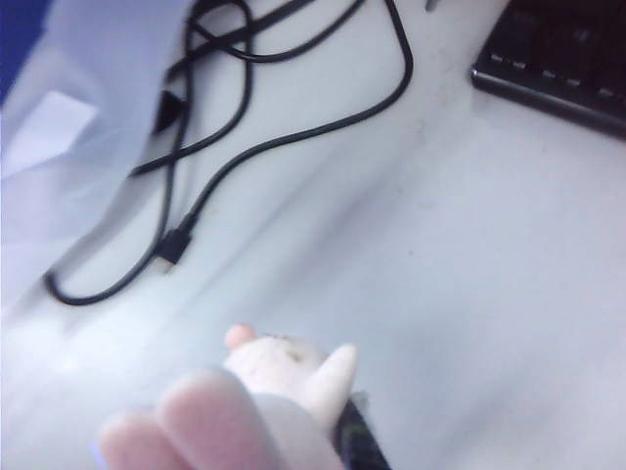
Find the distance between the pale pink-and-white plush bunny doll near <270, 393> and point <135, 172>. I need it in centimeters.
20.0
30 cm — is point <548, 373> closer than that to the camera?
Yep
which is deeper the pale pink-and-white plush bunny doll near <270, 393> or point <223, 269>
point <223, 269>
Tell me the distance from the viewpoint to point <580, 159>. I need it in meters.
0.197
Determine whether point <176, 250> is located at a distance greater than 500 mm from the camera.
Nope
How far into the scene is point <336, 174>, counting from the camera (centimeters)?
22.5
